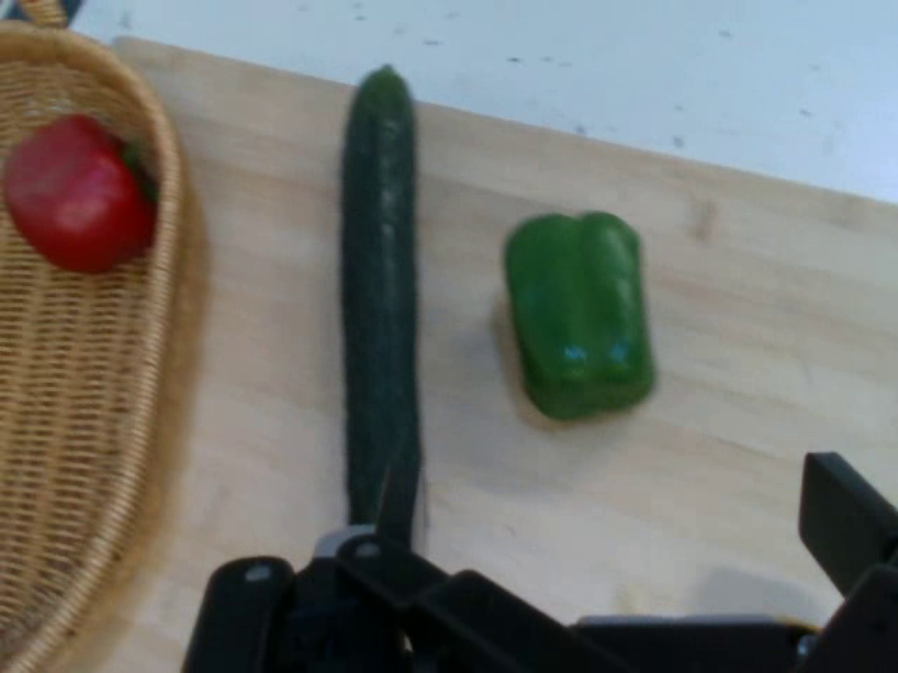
the pepper near column 580, row 313 major axis length = 3.5 in
the pepper near column 580, row 313 real width = 2.2 in
the cucumber near column 380, row 296 observed depth = 15.7 in
camera range to the pepper near column 580, row 313 = 13.9 in
